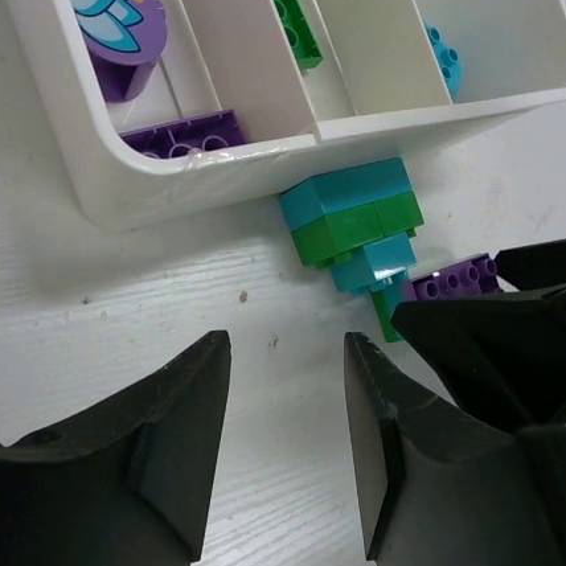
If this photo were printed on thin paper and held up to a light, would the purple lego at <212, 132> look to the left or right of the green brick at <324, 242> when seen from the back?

right

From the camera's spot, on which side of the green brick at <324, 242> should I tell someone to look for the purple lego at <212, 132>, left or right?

left

